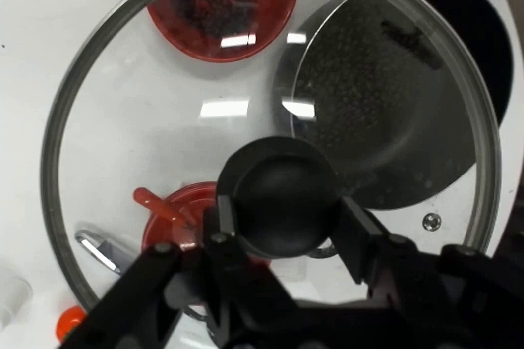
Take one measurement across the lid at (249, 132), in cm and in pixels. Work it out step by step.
Actual size ≈ 24.1 cm
Opposite edges: (43, 164), (489, 96)
Size in pixels = √((489 − 43)² + (164 − 96)²) = 451 px
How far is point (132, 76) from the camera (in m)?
0.433
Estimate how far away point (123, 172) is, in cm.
46.7
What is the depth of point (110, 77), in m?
0.430
